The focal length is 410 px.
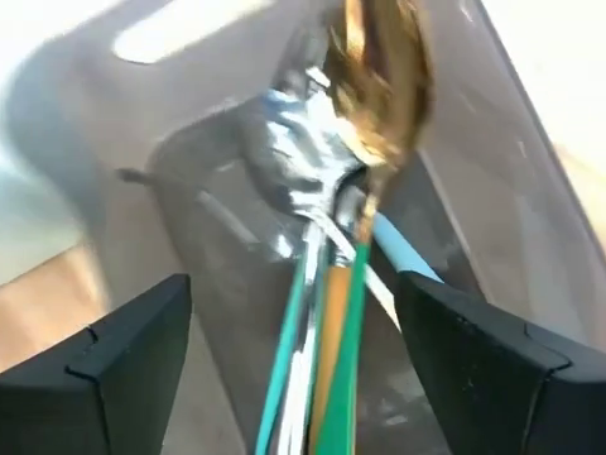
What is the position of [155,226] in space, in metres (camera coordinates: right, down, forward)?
(-0.072, 0.000, 0.197)

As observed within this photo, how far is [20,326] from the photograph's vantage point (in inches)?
8.03

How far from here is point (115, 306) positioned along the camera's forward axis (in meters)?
0.198

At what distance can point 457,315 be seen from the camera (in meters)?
0.088

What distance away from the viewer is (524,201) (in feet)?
0.582

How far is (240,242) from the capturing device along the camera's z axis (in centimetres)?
19.1

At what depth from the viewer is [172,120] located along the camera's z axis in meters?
0.198

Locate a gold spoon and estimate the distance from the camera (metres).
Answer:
(379, 76), 0.135 metres

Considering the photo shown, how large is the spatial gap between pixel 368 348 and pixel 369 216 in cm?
5.7

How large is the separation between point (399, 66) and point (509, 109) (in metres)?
0.072

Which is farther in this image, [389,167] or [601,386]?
[389,167]

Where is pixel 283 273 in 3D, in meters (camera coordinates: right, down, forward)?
(-0.009, 0.021, 0.188)

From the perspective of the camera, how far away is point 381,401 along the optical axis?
0.177 metres

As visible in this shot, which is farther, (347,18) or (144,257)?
(144,257)

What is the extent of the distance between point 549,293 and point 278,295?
0.364 feet

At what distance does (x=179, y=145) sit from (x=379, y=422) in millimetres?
154

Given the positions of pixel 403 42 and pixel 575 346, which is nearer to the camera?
pixel 575 346

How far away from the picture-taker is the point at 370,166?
0.492 feet
